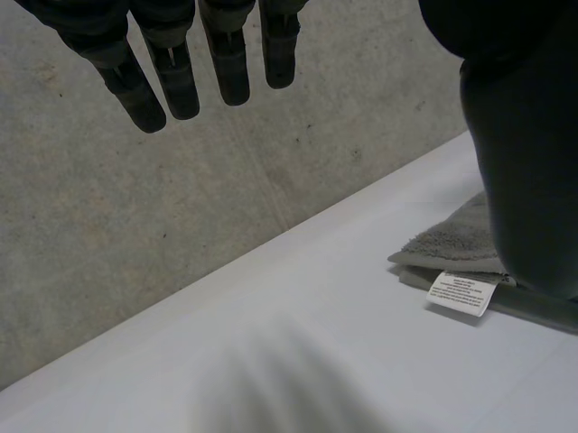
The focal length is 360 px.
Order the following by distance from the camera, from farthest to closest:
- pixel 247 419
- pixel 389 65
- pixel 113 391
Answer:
pixel 389 65 → pixel 113 391 → pixel 247 419

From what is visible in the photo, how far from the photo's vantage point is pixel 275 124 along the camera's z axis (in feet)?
2.27

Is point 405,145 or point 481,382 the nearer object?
point 481,382

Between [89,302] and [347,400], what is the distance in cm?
49.9

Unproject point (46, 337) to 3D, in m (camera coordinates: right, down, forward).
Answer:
(-0.394, 0.192, 0.569)

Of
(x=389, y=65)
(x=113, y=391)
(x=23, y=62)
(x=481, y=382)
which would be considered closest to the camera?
(x=481, y=382)

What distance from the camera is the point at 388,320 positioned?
327 millimetres

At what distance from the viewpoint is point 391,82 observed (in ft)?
2.57

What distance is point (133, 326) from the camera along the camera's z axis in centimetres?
57.0

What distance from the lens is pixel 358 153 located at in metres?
0.76

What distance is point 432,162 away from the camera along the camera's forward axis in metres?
0.74

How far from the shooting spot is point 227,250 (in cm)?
66.8

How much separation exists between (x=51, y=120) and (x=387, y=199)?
1.869ft

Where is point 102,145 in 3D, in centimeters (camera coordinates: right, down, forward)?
(-31.1, -12.3, 58.5)

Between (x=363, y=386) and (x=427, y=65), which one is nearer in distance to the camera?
(x=363, y=386)

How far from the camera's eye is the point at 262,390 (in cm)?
31.0

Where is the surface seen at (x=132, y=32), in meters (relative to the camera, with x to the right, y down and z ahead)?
(-0.265, -0.314, 0.591)

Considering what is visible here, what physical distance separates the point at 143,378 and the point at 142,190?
0.32m

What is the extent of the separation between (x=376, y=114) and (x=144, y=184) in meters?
0.50

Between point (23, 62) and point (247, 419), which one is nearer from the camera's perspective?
point (247, 419)

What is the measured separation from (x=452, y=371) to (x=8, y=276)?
2.064ft

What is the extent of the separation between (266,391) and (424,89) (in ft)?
2.49

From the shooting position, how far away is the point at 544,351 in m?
0.23
